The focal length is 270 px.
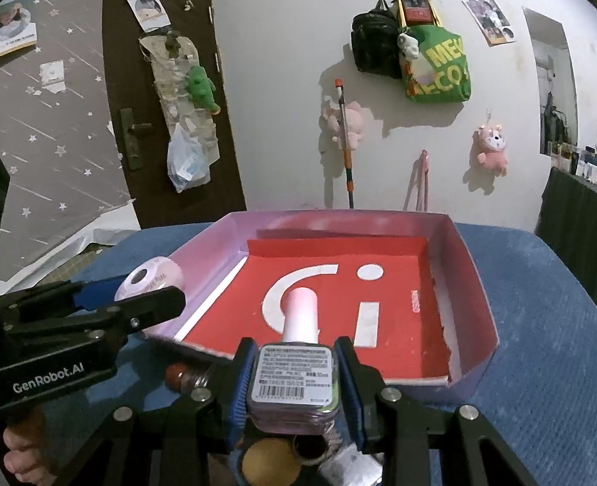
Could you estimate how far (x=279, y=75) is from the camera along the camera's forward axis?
1250mm

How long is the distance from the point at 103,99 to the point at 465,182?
1625 millimetres

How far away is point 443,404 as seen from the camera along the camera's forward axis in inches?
5.99

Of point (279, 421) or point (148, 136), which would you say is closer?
point (279, 421)

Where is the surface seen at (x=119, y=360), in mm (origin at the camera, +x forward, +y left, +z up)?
(231, 204, -126)

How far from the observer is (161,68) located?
2.904 feet

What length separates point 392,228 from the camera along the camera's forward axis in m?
0.333

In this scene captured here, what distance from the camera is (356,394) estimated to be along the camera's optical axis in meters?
0.073

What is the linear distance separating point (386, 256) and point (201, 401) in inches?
12.35

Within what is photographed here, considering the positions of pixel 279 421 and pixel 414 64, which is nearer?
pixel 279 421

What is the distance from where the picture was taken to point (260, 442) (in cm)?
13.6

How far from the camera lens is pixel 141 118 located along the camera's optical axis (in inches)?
34.45

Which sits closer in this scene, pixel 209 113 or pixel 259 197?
pixel 209 113

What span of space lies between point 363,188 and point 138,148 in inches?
43.87

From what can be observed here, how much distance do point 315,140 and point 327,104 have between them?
0.211m

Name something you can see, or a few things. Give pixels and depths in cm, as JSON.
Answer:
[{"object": "tan puck", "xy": [270, 463], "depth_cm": 12.2}, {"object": "silver-labelled bottle", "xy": [353, 476], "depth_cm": 10.7}, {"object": "nail polish bottle", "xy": [296, 380], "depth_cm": 8.7}, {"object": "case", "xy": [150, 281], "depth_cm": 13.8}]

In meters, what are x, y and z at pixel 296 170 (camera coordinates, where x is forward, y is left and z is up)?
(1.494, 0.009, 0.412)

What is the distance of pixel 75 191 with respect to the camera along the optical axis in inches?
23.87
